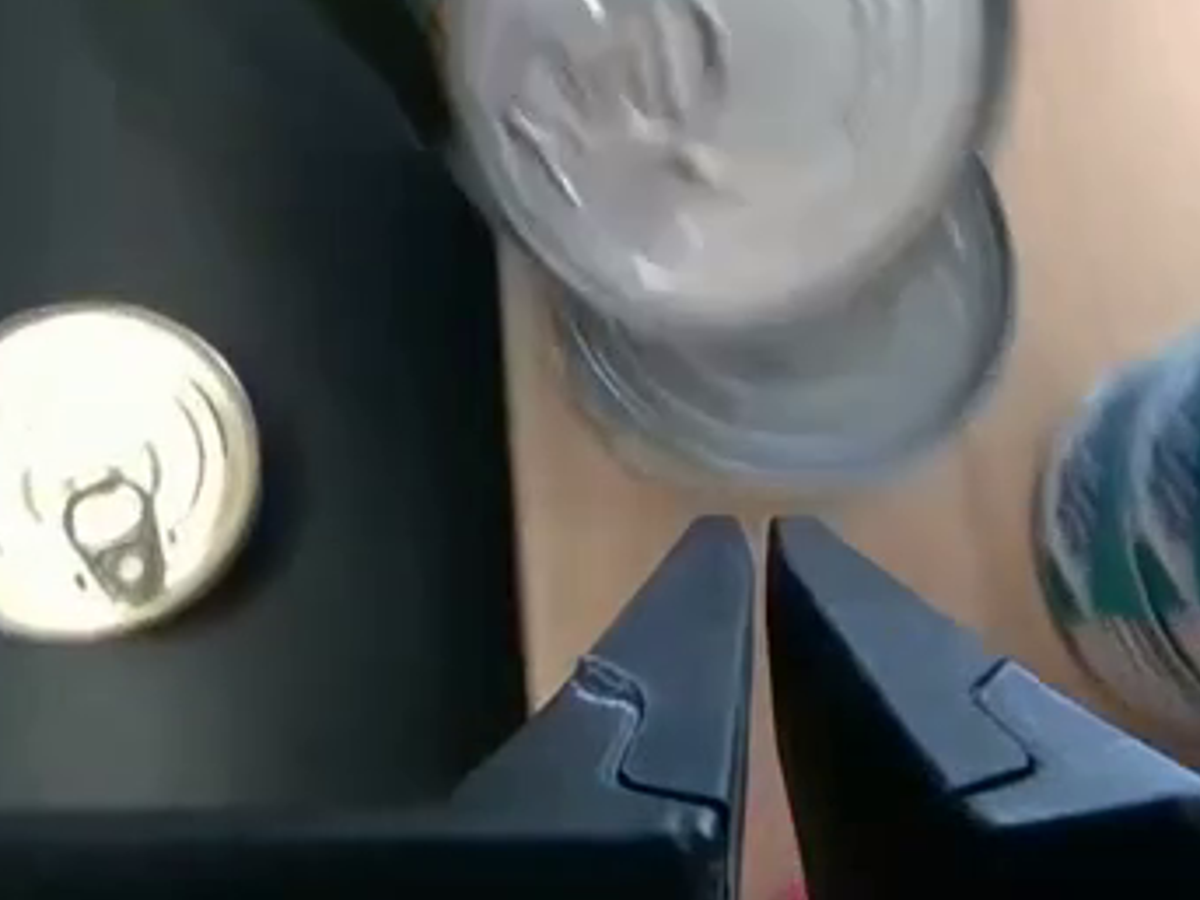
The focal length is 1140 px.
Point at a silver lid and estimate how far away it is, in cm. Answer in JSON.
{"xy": [82, 481], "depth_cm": 29.5}
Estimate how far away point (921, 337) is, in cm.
19.5
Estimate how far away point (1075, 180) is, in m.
0.268
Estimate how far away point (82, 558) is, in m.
0.291
